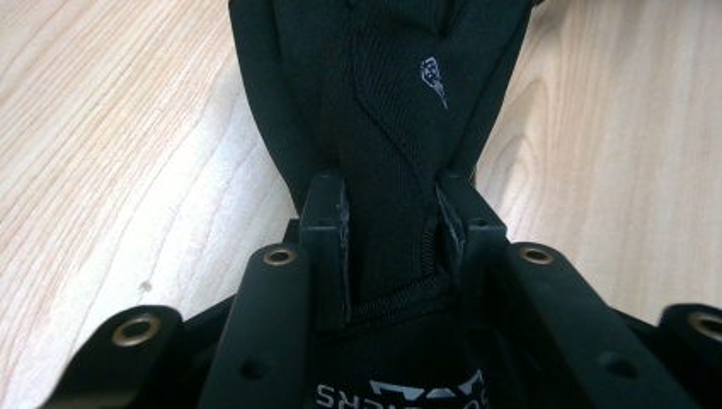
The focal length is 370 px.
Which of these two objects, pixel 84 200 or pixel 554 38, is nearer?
pixel 84 200

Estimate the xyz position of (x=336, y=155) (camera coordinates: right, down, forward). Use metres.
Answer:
(-0.007, -0.015, 0.110)

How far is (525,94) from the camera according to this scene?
0.612 feet

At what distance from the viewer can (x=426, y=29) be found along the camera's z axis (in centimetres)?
10.9

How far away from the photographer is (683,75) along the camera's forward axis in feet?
0.66

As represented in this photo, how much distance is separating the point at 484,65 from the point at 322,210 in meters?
0.07

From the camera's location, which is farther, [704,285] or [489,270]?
[704,285]

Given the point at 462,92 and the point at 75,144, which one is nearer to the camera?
the point at 462,92

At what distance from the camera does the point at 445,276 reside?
0.09 metres

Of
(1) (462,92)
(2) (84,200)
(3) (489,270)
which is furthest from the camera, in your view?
(2) (84,200)

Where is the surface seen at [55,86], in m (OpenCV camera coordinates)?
(-0.137, -0.053, 0.164)

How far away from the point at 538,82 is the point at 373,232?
0.15m

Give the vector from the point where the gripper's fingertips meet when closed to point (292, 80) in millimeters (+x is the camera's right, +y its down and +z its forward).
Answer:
(-32, -42, 7)

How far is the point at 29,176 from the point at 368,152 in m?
0.14

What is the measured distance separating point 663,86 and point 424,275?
19.7 cm

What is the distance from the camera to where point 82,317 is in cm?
13.3

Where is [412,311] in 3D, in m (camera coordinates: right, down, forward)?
(0.013, 0.026, 0.091)

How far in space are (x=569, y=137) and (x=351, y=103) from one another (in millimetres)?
130

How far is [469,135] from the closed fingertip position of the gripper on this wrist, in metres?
0.04

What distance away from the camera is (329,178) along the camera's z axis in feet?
0.34

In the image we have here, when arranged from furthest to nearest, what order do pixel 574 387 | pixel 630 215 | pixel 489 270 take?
pixel 630 215, pixel 489 270, pixel 574 387

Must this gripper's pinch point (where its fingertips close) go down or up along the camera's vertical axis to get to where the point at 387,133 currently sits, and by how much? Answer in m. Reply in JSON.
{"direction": "up", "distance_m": 0.021}

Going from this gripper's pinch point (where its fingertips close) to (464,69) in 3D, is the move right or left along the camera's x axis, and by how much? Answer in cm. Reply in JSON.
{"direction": "right", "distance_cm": 2.2}

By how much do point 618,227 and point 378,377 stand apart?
13.9 centimetres

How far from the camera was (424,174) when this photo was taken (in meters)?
0.10

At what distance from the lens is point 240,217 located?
15.1cm

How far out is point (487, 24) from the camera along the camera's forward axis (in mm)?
117
